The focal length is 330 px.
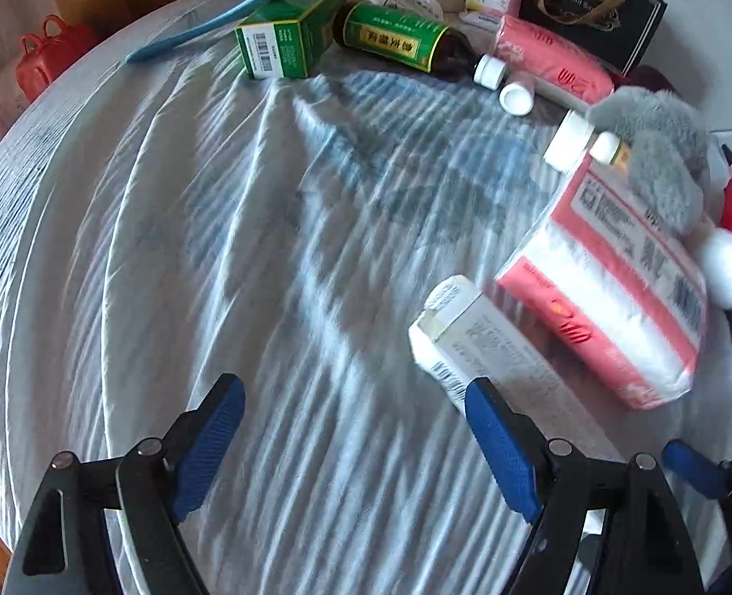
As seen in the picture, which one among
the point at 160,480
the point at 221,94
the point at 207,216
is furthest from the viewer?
the point at 221,94

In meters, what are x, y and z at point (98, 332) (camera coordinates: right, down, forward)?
(-0.145, 0.020, 0.138)

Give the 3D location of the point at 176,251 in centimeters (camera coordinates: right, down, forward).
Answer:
(-10.2, -2.4, 15.8)

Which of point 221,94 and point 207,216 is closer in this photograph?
point 207,216

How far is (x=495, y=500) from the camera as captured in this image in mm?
121

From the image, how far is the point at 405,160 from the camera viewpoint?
19.1 cm

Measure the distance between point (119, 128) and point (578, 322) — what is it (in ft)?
1.146

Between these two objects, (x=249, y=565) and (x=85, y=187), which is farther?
(x=85, y=187)

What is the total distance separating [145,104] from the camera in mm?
208

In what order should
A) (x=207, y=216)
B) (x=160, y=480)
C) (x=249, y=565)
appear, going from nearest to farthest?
1. (x=160, y=480)
2. (x=249, y=565)
3. (x=207, y=216)

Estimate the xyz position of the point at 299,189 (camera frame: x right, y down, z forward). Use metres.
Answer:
(-0.037, -0.060, 0.176)

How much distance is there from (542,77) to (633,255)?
0.209 m

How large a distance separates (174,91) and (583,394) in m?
0.370

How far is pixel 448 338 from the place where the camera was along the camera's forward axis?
13.0 centimetres

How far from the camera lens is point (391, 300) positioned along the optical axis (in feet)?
0.509

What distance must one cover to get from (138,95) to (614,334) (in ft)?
1.302

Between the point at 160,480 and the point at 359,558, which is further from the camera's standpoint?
the point at 359,558

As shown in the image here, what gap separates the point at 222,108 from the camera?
20.4cm

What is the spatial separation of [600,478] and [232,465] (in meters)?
0.135

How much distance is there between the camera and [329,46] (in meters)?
0.248

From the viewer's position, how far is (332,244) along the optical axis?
164mm

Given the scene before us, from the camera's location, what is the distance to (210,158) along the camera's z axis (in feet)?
0.606

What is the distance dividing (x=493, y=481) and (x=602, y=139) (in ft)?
0.698
